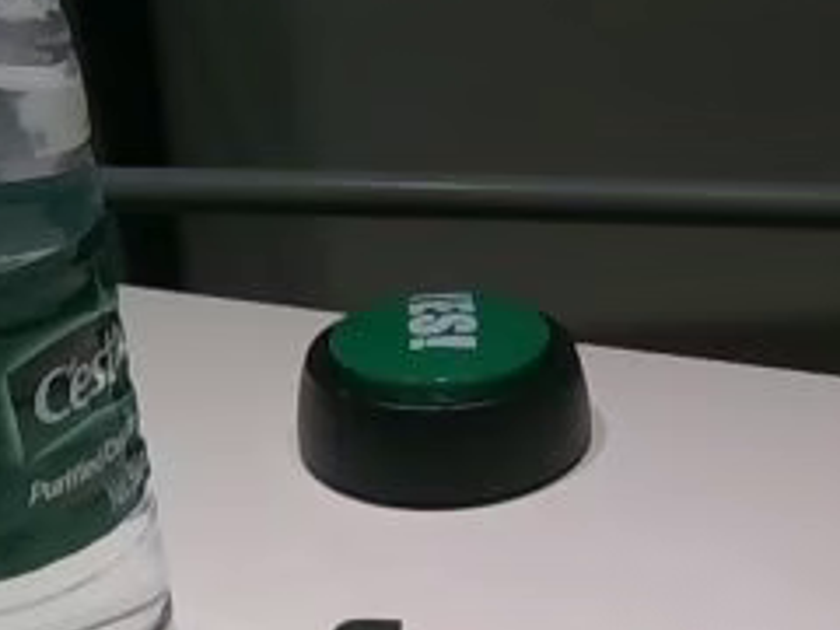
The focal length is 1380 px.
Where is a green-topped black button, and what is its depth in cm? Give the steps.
Location: (442, 400)
Opposite edges: (302, 399), (586, 399)
Size in the image = 586 − 302 = 284 px
Real size ≈ 8.0 cm
Depth = focal length × real size ÷ size in the image = 1380 × 8.0 ÷ 284 = 38.9 cm
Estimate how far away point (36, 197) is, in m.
0.211
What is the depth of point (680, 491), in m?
0.391
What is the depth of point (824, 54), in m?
0.866
